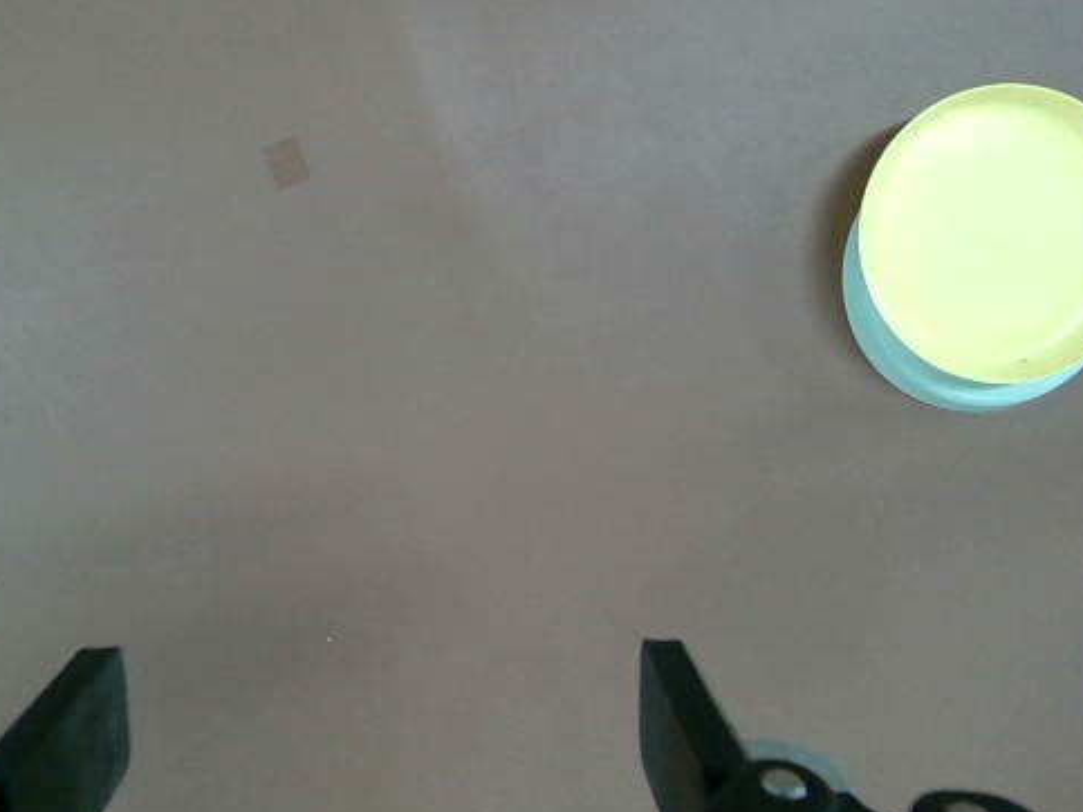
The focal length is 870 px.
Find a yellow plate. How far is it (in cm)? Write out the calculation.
Position in the image: (1005, 220)
Endpoints: (1005, 84), (1005, 382)
Span in the image = 382 - 84 = 298 px
Actual span ≈ 18.2 cm
Distance from the camera = focal length * actual span / span in the image = 870 * 18.2 / 298 = 53.1 cm
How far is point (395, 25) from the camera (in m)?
0.561
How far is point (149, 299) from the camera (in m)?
0.572
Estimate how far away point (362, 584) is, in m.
0.580
